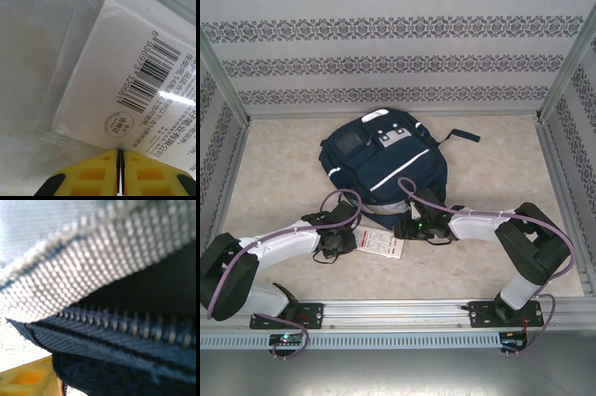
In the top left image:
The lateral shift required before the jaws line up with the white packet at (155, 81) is 1.7 centimeters to the right.
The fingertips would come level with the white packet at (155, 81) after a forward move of 0.9 centimeters.
